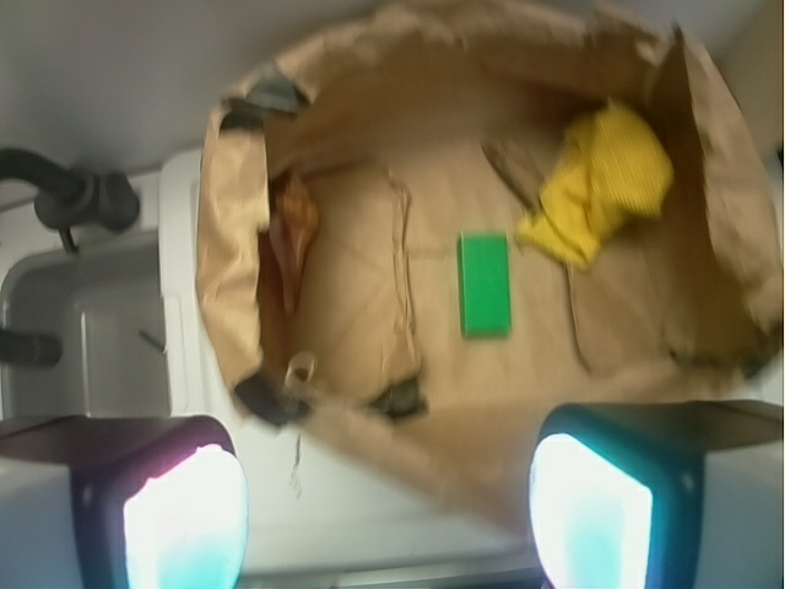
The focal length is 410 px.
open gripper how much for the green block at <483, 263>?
2.9 cm
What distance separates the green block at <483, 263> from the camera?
24.6 cm
